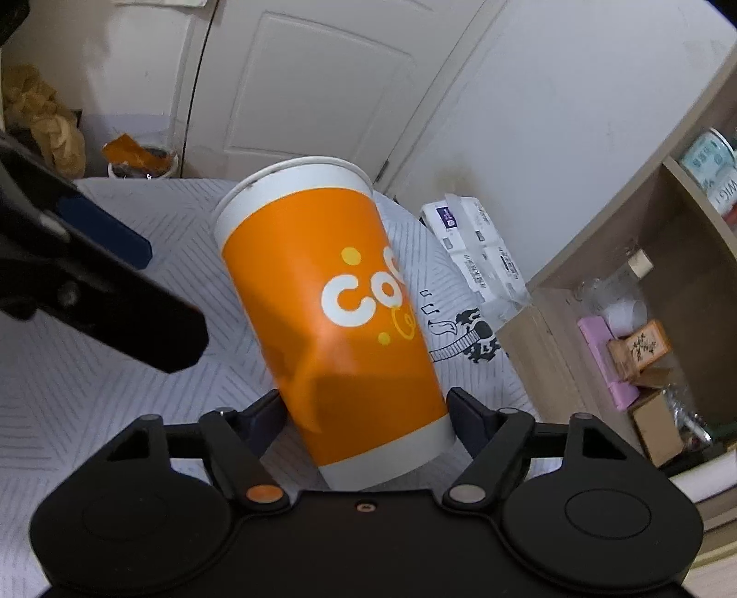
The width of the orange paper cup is 67 millimeters.
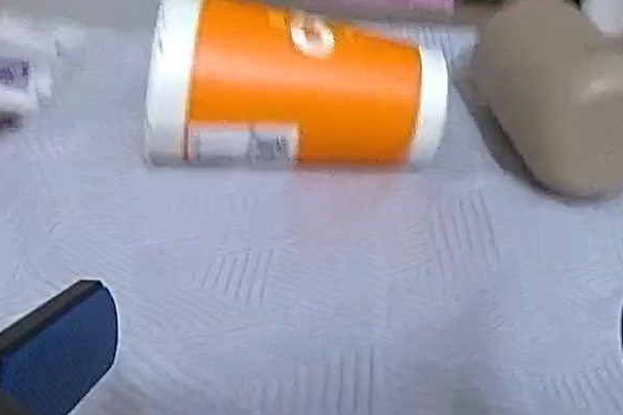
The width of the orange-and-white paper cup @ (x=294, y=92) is 74 millimeters.
